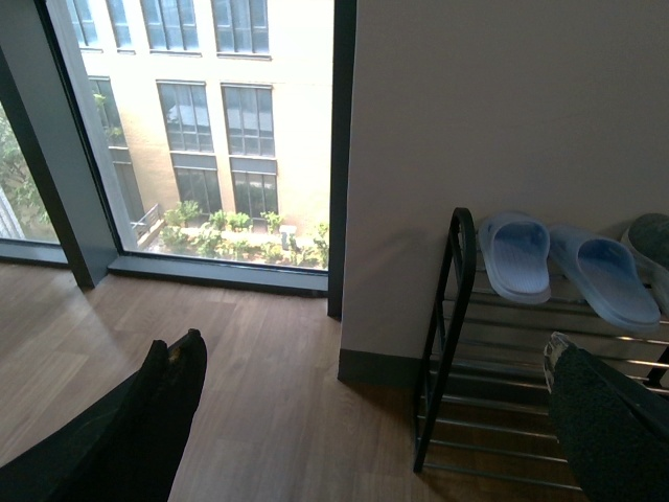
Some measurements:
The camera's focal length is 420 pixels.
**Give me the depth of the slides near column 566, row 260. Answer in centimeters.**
About 59.2 centimeters.

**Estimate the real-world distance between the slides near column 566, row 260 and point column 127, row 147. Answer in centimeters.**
approx 112.5 centimeters

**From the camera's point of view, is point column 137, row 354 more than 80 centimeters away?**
Yes

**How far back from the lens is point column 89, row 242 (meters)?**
Close to 1.281 meters.

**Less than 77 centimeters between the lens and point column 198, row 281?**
No

